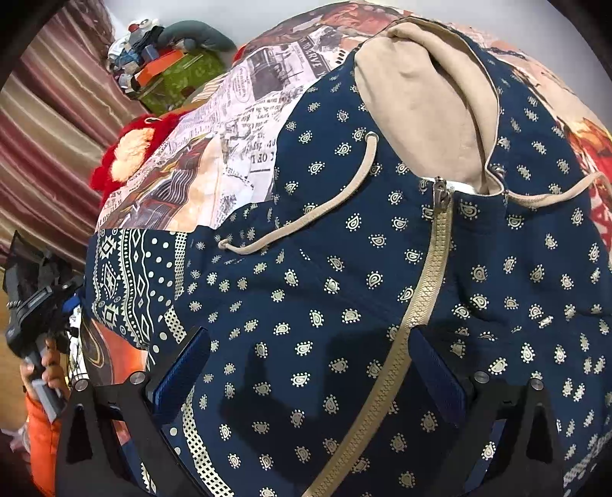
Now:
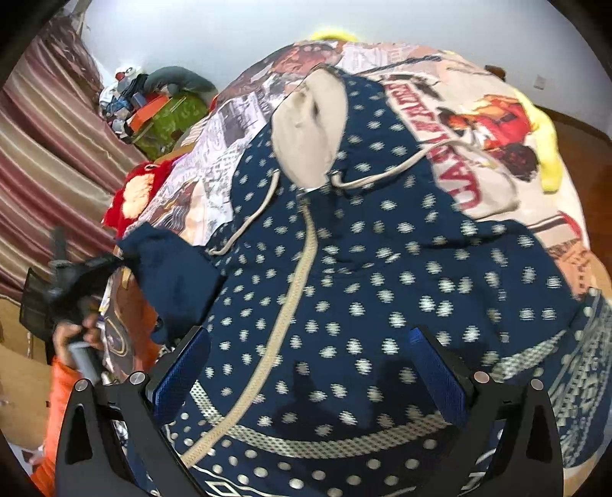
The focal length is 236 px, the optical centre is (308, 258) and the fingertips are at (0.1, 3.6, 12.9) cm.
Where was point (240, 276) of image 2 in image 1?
[284, 306]
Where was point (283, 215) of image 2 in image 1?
[380, 214]
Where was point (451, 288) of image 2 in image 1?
[589, 369]
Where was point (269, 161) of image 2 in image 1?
[356, 117]
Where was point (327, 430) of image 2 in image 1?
out of view
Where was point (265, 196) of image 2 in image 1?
[354, 173]
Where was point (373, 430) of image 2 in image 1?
out of view
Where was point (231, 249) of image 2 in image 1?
[267, 250]
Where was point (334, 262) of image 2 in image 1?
[468, 316]
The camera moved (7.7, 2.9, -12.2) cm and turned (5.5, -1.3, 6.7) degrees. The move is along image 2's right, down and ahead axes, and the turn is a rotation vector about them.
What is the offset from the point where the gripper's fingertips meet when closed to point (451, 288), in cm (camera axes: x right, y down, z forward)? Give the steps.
Match in image 1: (589, 369)
Lens distortion: too large to triangulate
Estimated depth ~ 15.7 cm
Right of the camera ~ 11.0 cm
Down from the camera ~ 2.4 cm
Offset = (right, down, depth) - fingertips = (11.0, 2.4, 15.7) - (0.1, 3.6, 12.9) = (10.9, -1.2, 2.8) cm
Between the fingers? no
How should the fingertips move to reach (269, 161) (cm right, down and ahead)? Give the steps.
Match in image 1: (356, 117)
Lens distortion: too large to triangulate
Estimated depth ~ 28.0 cm
Right of the camera ~ -5.0 cm
Down from the camera ~ -12.3 cm
Offset = (right, down, depth) - fingertips = (-5.0, -12.3, 28.0) - (0.1, 3.6, 12.9) = (-5.1, -15.9, 15.1) cm
Between the fingers? no
